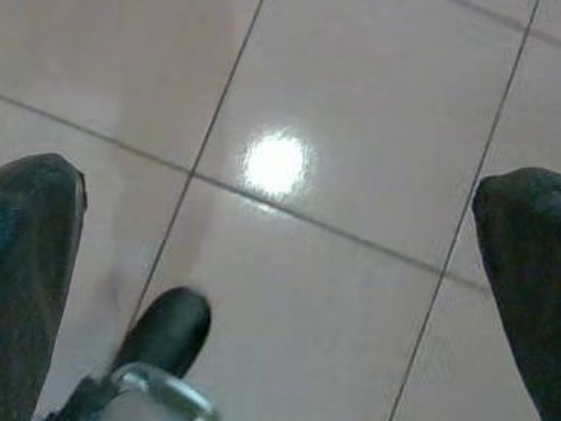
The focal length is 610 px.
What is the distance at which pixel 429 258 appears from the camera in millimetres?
692

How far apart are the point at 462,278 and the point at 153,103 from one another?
0.38 meters

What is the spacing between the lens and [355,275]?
0.68 m

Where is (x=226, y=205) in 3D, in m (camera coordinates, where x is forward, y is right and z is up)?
(0.652, -0.058, 0.005)

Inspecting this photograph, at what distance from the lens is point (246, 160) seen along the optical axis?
65.7 centimetres

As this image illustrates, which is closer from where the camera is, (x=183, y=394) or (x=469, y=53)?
(x=183, y=394)

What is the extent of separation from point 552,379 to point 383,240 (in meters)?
0.60

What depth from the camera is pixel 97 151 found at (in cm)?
62.8

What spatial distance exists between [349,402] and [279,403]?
74 mm

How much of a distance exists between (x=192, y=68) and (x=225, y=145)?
0.09m

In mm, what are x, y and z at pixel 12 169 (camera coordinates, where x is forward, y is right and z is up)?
(80, -36, 5)

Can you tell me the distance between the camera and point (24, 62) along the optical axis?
61.2cm

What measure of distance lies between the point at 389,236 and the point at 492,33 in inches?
10.32

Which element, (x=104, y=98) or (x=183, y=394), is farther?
(x=104, y=98)

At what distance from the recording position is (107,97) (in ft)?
2.06

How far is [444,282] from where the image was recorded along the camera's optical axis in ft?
2.28

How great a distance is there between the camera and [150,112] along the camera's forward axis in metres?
0.64

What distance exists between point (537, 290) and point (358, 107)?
608 mm

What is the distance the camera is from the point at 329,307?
2.192 ft

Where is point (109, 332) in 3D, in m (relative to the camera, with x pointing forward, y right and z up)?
(0.629, -0.177, -0.125)
